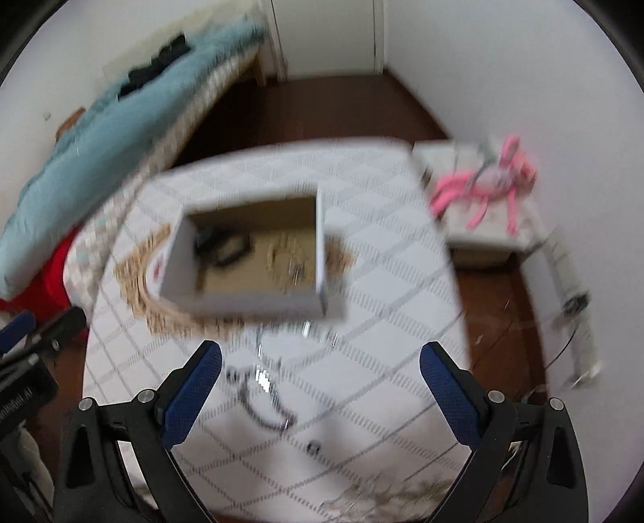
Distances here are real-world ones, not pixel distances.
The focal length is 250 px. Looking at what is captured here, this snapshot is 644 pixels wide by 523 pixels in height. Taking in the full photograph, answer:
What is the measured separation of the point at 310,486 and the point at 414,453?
11.3cm

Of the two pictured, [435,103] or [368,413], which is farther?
[435,103]

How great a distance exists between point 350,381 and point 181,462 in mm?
233

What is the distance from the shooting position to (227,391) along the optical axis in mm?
241

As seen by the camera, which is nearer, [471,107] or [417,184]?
[417,184]

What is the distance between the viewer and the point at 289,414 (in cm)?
22.6

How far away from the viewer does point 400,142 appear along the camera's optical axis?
1.10 m

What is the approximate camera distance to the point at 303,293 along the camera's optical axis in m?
0.21

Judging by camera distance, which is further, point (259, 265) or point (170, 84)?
point (170, 84)

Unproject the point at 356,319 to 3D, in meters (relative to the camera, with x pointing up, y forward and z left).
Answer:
(-0.050, 0.267, -0.039)

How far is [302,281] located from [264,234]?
0.09 meters

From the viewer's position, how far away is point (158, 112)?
18.43 inches

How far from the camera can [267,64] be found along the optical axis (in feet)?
5.01

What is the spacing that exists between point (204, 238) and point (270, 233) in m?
0.09

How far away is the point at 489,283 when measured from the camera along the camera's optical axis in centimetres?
70.8

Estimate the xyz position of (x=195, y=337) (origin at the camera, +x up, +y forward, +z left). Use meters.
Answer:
(-0.079, 0.272, 0.155)

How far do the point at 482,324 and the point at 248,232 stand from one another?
0.72m

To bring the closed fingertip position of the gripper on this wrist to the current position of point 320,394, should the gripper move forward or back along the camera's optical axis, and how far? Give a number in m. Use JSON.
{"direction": "forward", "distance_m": 0.105}

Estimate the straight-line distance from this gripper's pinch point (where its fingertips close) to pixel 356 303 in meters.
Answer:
0.15

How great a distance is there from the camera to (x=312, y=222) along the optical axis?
308 mm

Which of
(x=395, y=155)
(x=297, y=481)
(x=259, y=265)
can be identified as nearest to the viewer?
(x=297, y=481)

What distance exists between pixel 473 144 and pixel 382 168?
76.9 centimetres

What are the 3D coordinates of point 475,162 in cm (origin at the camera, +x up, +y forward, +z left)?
(38.9, 68.5, -54.4)

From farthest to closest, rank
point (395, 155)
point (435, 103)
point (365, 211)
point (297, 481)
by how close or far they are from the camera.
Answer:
1. point (435, 103)
2. point (395, 155)
3. point (365, 211)
4. point (297, 481)

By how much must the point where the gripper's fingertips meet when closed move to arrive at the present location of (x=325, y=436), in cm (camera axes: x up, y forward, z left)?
(-12.9, 8.3, -0.4)

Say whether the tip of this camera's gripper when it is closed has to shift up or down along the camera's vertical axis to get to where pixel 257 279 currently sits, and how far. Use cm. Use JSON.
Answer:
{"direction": "up", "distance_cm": 2.9}

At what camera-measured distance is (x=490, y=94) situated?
0.56 meters
